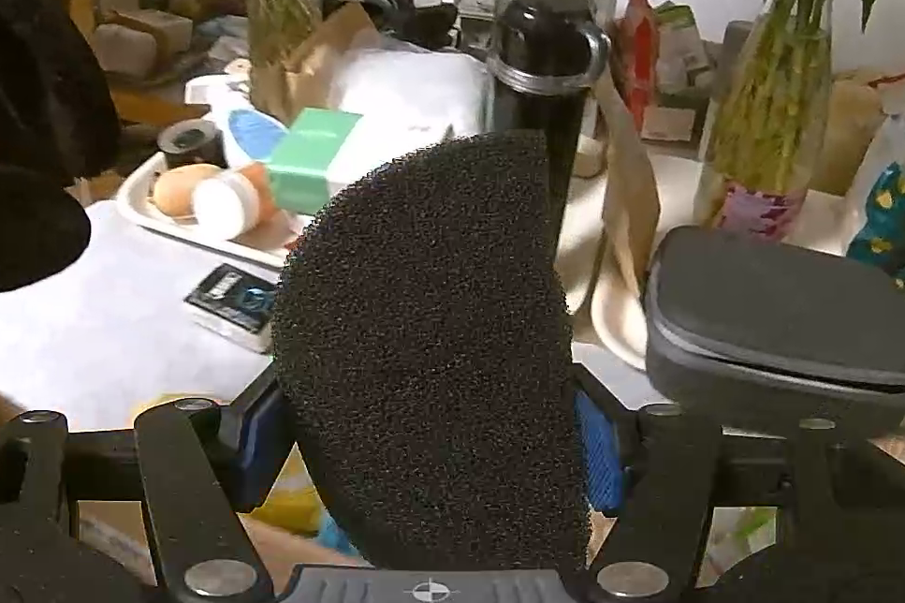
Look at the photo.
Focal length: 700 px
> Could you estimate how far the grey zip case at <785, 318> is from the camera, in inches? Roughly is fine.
Depth: 17 in.
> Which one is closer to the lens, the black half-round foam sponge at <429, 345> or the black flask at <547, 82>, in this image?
Pretty sure it's the black half-round foam sponge.
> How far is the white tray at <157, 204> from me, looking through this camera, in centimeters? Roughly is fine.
I'd say 59 cm.
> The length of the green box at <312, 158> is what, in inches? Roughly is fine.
It's about 4 in long.
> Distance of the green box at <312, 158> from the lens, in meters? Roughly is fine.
The green box at <312, 158> sits about 0.55 m away.
